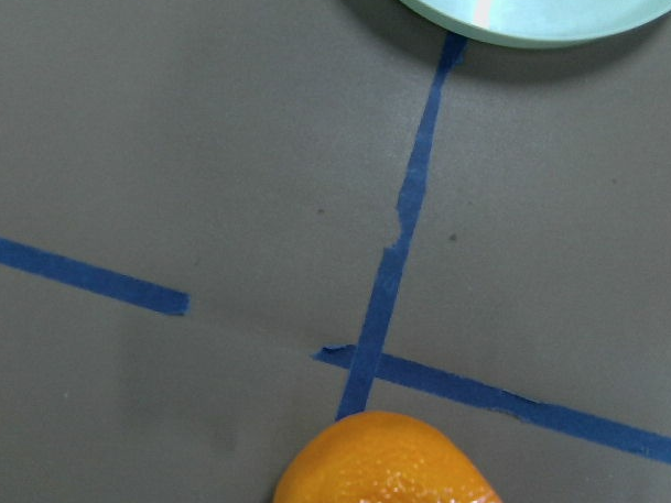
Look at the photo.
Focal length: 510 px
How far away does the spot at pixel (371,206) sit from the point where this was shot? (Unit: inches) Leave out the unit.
8.2
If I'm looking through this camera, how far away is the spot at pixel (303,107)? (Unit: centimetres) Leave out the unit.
21.3
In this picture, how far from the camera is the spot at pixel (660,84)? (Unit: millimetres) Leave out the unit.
223
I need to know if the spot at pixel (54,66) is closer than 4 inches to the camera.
no
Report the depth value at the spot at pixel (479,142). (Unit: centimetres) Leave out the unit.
21.4
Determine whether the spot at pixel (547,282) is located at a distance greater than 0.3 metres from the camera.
no
